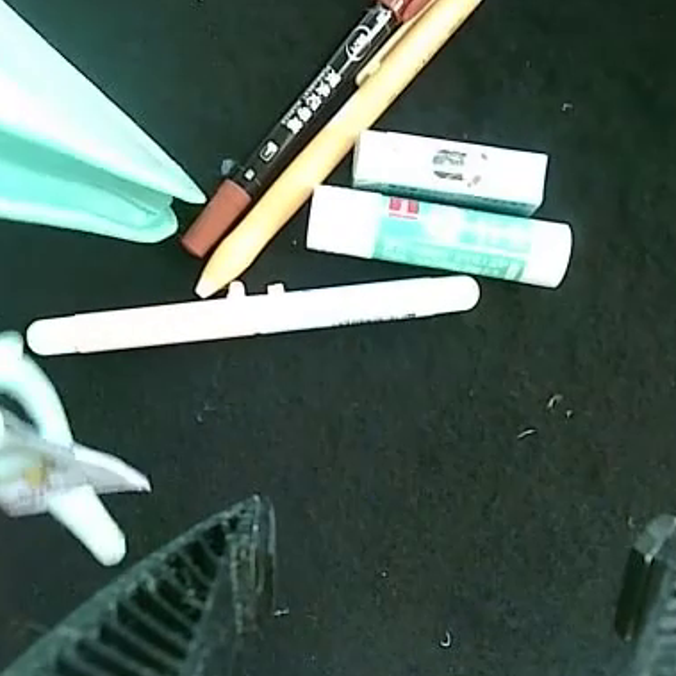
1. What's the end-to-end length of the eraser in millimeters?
65 millimetres end to end.
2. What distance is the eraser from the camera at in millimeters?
It's 272 millimetres away.
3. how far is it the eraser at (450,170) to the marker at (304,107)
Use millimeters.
~55 millimetres
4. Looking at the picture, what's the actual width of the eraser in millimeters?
Around 20 millimetres across.
